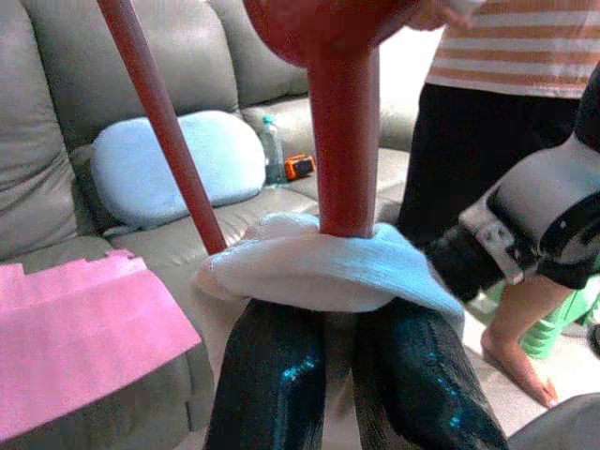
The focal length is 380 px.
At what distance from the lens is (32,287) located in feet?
2.435

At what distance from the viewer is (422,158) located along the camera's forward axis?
2.790 ft

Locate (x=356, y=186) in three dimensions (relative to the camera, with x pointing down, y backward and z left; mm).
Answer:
(-6, -61, -8)

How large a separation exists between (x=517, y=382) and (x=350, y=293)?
1.357 metres

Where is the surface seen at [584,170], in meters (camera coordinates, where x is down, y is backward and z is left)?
(-0.034, -0.237, -0.176)

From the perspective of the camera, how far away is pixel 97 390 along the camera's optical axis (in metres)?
0.549

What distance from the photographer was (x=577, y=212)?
0.236 m

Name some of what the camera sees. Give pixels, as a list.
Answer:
- person [497, 123]

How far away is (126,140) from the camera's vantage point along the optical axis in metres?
0.984

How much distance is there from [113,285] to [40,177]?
1.274 feet

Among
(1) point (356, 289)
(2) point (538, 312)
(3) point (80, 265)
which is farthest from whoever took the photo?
(2) point (538, 312)

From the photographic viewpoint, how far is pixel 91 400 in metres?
0.536

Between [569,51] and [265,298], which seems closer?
[265,298]

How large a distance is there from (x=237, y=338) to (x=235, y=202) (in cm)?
106.9

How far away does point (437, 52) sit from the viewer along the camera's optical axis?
2.597ft

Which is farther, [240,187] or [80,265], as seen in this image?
[240,187]

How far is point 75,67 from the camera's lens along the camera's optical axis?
0.938 m

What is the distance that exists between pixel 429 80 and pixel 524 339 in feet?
3.073
